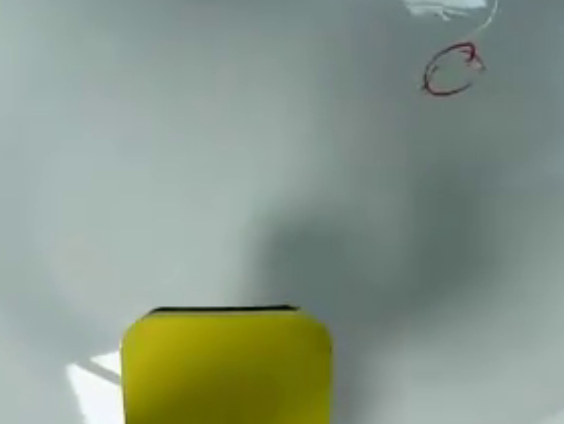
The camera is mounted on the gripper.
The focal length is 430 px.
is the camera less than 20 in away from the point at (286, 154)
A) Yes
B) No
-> A)
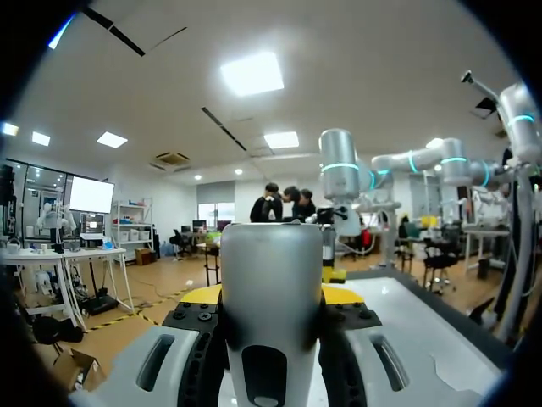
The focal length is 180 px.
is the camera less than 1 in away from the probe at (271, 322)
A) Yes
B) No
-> B)
